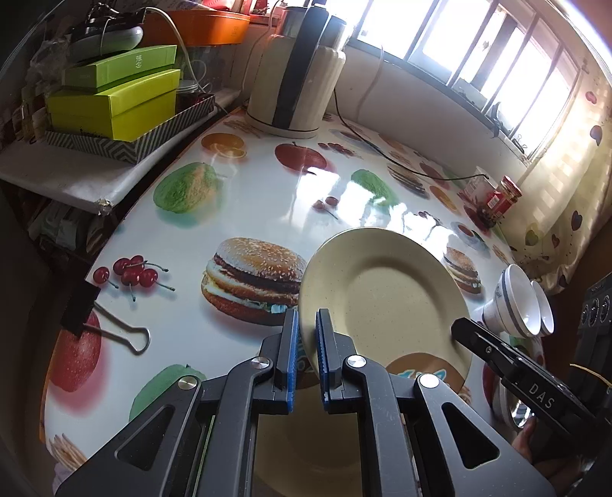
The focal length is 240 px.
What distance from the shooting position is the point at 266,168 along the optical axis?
11.72 inches

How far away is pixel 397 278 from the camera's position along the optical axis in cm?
17.2

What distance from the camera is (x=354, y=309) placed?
0.147 meters

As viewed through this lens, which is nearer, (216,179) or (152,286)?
(152,286)

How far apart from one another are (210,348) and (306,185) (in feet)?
0.743

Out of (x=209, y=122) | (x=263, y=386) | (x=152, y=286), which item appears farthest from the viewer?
(x=209, y=122)

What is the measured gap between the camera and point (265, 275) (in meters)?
0.207

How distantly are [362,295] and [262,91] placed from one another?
354 millimetres

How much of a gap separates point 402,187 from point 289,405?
0.410 metres

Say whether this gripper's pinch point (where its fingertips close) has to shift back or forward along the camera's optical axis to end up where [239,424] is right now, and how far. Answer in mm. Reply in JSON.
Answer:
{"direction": "back", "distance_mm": 83}

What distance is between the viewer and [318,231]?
0.257 m

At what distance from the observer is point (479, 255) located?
1.174ft

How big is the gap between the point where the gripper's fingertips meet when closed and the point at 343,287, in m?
0.036

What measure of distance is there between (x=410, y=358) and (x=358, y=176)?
0.295 metres

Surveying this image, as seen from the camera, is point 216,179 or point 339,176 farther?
point 339,176

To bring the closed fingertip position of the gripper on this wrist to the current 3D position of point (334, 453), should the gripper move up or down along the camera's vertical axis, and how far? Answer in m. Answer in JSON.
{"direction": "down", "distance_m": 0.114}

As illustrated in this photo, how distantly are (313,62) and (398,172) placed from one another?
0.271m

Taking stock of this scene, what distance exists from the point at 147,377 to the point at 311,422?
0.125 meters

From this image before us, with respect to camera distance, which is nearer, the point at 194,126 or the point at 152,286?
the point at 152,286

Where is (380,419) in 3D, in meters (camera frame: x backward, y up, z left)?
(-0.049, -0.043, -0.020)

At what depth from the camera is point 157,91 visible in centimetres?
23.5

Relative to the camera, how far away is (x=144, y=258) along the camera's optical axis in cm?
17.7

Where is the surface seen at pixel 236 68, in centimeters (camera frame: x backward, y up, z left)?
(-43.6, 47.8, 17.2)

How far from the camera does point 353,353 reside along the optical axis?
85 millimetres

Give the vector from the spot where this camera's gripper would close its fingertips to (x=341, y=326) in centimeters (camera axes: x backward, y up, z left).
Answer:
(-0.7, -0.8, -2.3)

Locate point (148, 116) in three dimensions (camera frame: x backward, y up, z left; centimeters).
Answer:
(-25.1, 21.4, 23.7)

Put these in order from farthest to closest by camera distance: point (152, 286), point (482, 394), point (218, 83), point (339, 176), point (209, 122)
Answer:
1. point (218, 83)
2. point (209, 122)
3. point (339, 176)
4. point (482, 394)
5. point (152, 286)
